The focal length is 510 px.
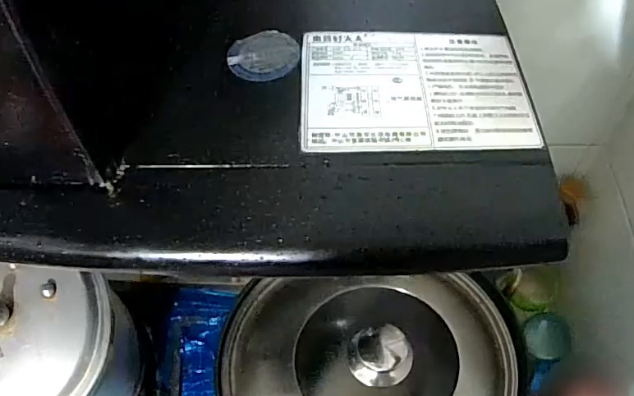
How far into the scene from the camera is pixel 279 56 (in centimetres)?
19.5

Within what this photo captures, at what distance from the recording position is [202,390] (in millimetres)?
641

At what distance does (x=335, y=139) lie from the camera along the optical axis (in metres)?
0.173

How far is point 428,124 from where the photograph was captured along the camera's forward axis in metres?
0.177

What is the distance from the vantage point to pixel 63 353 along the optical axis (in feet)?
1.466

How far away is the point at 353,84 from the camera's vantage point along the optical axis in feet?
0.614
